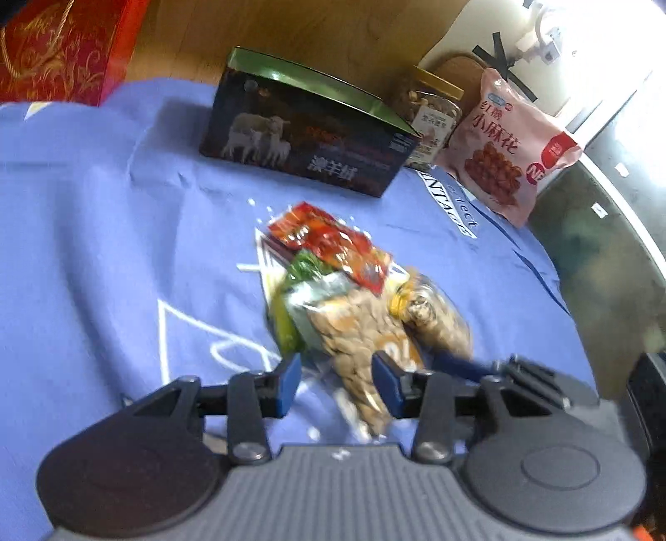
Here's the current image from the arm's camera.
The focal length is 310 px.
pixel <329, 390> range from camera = 16.7 cm
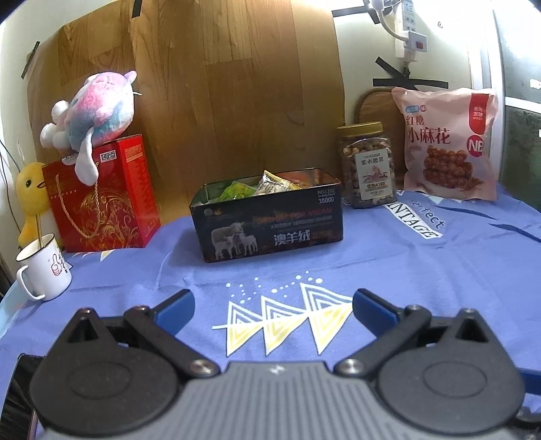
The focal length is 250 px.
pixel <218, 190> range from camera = 42.0 cm
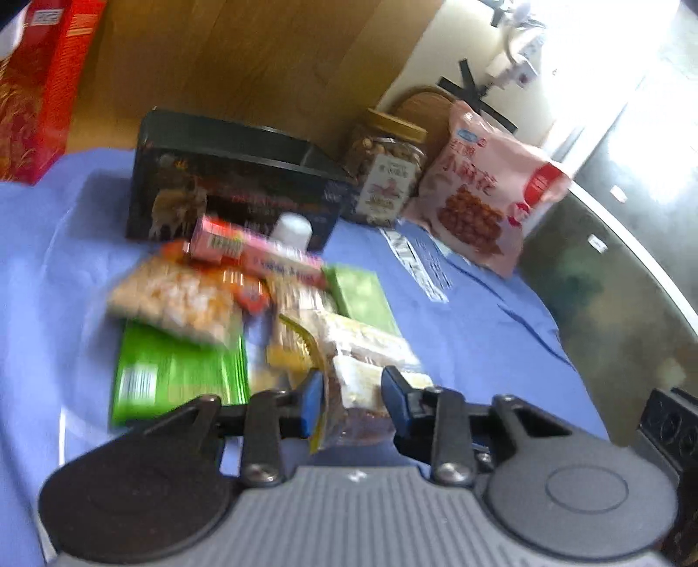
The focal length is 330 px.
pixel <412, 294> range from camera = 33.8 cm
